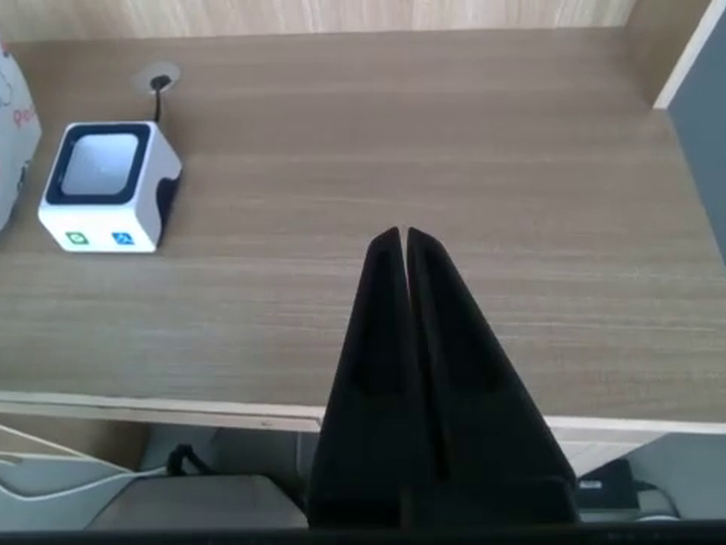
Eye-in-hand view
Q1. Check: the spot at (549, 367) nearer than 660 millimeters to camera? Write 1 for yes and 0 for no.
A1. 1

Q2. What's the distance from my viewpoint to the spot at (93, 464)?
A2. 1016 millimeters.

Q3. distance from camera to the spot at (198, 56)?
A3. 614 millimeters.

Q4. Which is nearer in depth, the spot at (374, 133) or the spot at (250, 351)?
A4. The spot at (250, 351).

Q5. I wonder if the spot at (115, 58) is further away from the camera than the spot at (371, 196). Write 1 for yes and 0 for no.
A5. 1

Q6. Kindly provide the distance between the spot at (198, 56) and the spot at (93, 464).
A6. 856 millimeters.

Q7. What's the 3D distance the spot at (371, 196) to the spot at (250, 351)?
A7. 189 millimeters.

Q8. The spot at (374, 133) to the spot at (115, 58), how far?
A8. 362 millimeters.

